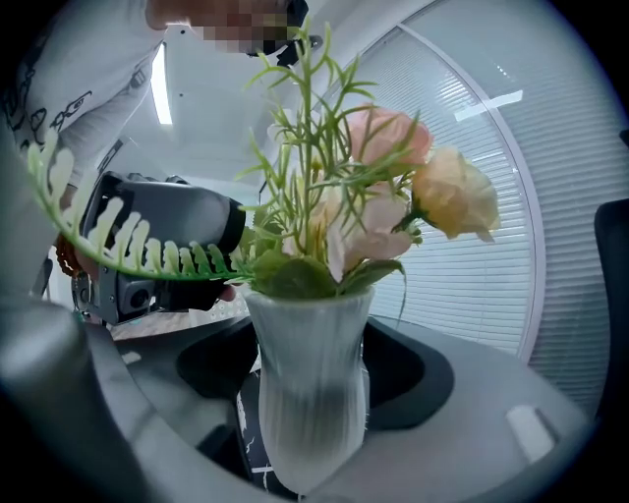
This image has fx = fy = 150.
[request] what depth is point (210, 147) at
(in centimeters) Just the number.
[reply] 248.8
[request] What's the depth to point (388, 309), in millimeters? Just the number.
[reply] 627
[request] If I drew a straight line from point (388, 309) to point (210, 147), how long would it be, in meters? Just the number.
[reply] 4.079
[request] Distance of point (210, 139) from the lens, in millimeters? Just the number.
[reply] 2332
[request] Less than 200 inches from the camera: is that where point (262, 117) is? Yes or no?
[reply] Yes.
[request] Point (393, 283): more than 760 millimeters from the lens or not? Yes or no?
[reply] No.
